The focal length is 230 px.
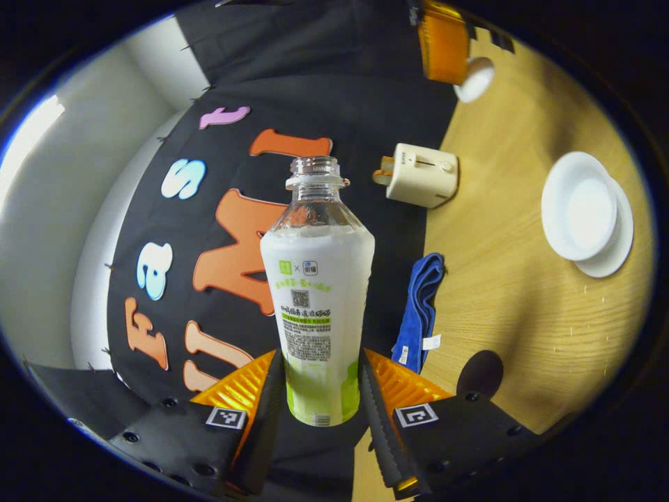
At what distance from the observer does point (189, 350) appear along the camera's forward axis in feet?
1.78

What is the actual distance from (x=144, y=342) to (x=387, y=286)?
0.94 metres

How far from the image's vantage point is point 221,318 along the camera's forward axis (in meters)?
0.56

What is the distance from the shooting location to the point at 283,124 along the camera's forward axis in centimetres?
62.1

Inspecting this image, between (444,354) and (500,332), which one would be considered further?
(444,354)

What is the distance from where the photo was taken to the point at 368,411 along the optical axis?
3.11 inches

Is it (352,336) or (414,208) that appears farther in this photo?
(414,208)

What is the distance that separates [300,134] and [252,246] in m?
0.43

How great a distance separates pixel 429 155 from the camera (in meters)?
0.46

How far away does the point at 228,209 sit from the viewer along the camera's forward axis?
0.62 metres

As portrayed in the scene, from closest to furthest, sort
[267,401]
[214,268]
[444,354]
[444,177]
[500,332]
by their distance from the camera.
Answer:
1. [267,401]
2. [500,332]
3. [444,354]
4. [444,177]
5. [214,268]

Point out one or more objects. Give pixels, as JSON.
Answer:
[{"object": "uncapped water bottle", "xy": [318, 279]}, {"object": "white teacup", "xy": [579, 208]}]

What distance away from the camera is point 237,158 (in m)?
0.64

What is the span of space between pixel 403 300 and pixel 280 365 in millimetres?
501

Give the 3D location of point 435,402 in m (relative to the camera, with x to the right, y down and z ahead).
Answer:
(0.046, 0.073, 0.067)

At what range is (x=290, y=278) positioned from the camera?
0.324 ft

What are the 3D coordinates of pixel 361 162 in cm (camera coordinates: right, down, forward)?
(9.0, -31.9, 65.8)

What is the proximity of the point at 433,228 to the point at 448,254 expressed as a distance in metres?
0.17
